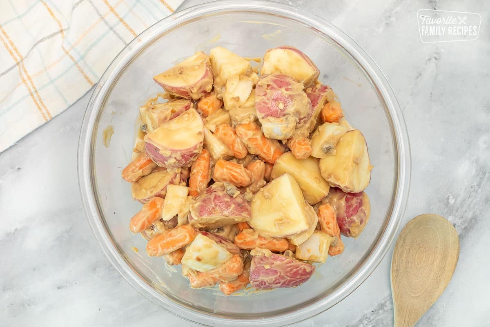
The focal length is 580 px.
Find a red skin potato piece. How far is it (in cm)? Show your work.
Position in the image: (278, 272)
Edge pixels: (250, 272), (314, 272)
Size in pixels = 314 - 250 = 64 px
True size ≈ 4.9 cm
Depth = focal length * true size / size in pixels = 580 * 4.9 / 64 = 44.4 cm
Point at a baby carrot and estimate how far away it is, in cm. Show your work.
Position in the image: (217, 273)
Edge pixels: (190, 283), (243, 264)
Size in pixels = sqrt((243 - 190)^2 + (283 - 264)^2) = 56 px
True size ≈ 4.4 cm
Depth = focal length * true size / size in pixels = 580 * 4.4 / 56 = 45.6 cm
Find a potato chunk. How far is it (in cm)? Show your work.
Position in the image: (281, 209)
Edge pixels: (252, 204), (316, 214)
Size in pixels = sqrt((316 - 252)^2 + (214 - 204)^2) = 65 px
True size ≈ 5.0 cm
Depth = focal length * true size / size in pixels = 580 * 5.0 / 65 = 44.6 cm
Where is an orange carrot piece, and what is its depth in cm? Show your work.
Position in the image: (330, 227)
Edge pixels: (323, 204), (338, 254)
Size in pixels = sqrt((338 - 323)^2 + (254 - 204)^2) = 52 px
True size ≈ 4.2 cm
Depth = focal length * true size / size in pixels = 580 * 4.2 / 52 = 46.8 cm
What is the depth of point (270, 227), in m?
0.453
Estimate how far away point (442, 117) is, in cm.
55.2
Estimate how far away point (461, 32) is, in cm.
55.4
